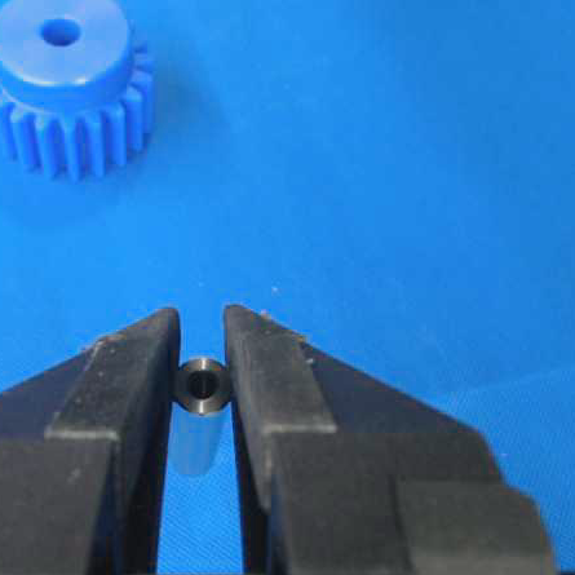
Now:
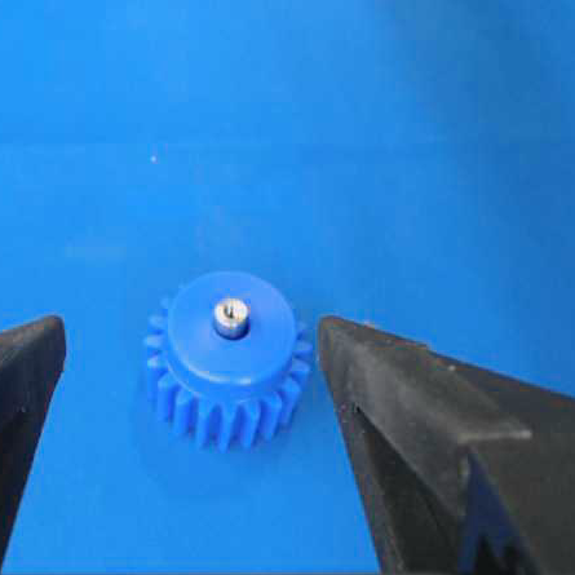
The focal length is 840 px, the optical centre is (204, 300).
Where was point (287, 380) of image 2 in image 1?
[129, 90]
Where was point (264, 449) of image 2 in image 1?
[118, 175]
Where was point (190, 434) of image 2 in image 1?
[38, 167]
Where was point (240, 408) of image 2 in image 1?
[81, 121]
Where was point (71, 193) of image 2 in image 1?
out of view
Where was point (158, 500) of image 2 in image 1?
[8, 230]
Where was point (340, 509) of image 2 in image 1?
[199, 222]
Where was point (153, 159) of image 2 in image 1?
out of view
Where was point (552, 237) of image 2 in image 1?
out of view
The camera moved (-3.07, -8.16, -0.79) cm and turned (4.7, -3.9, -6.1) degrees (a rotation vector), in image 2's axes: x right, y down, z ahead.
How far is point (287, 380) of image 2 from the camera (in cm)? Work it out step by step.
Match in image 1: (129, 90)
Lens distortion: small
Corrected for the turn = (129, 90) rotated by (-4.7, 3.9, 6.1) degrees = (206, 159)
Shift in y = 159 - 380 = -221 px
Pixels from centre = 159 - 300 = -141 px
Depth = (focal length · move down - pixels from centre · move ahead) / shift = (840 · (-8.16) - (-141) · (-0.79)) / (-221) = (-6854.4 - 111.39) / (-221) = -6965.79 / (-221) = 31.5 cm
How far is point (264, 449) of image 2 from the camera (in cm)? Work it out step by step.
Match in image 1: (118, 175)
Lens distortion: small
Corrected for the turn = (118, 175) rotated by (-4.7, 3.9, 6.1) degrees = (186, 240)
Shift in y = 240 - 449 = -209 px
Pixels from centre = 240 - 300 = -60 px
Depth = (focal length · move down - pixels from centre · move ahead) / shift = (840 · (-8.16) - (-60) · (-0.79)) / (-209) = (-6854.4 - 47.4) / (-209) = -6901.8 / (-209) = 33.0 cm
